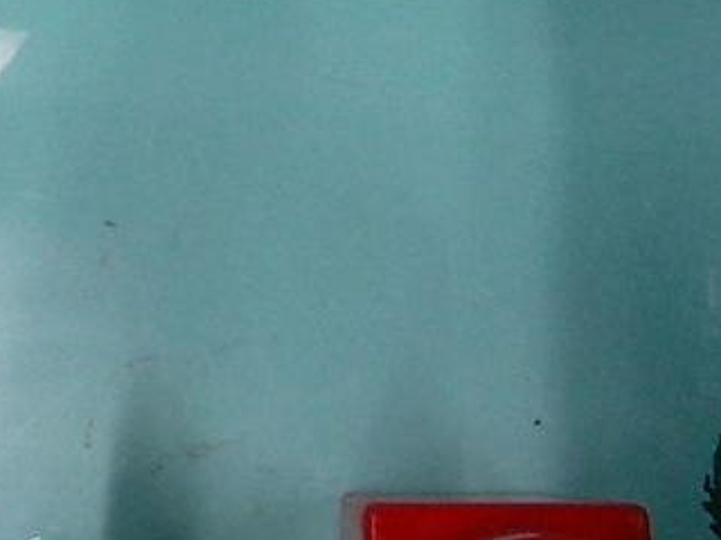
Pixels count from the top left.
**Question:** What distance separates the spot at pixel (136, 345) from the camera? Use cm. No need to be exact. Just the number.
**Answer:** 13

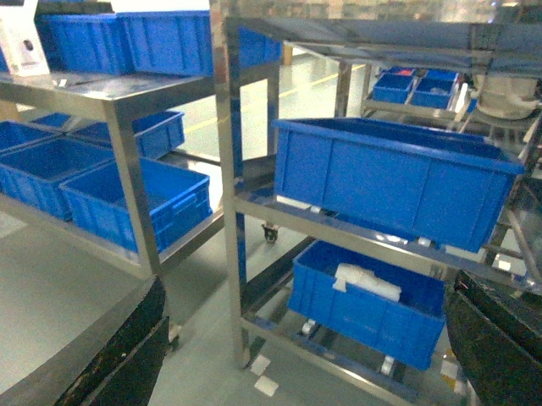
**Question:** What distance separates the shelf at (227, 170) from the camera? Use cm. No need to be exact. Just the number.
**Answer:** 77

